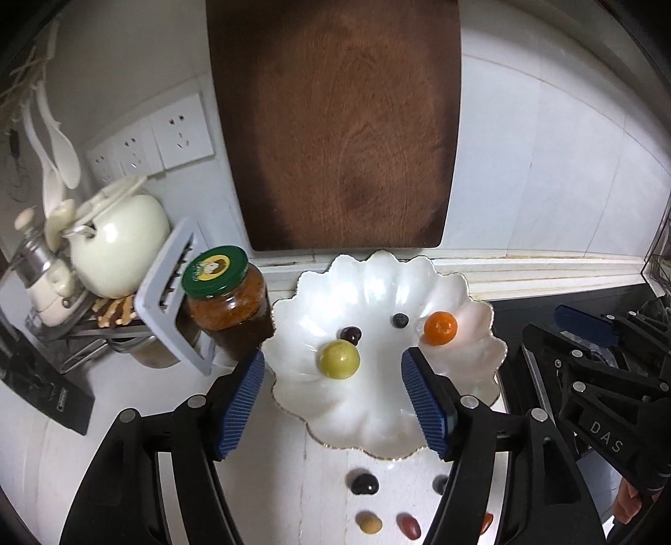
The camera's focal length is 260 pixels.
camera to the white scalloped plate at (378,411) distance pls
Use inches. 10.5 in
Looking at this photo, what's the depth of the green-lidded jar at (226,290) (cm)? 24.6 cm
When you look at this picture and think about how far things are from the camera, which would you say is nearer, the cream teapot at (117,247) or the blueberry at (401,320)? The cream teapot
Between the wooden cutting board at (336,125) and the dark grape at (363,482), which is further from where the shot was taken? The wooden cutting board
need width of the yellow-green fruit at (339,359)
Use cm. 5.0 cm
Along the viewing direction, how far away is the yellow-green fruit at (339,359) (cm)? 28.1 cm
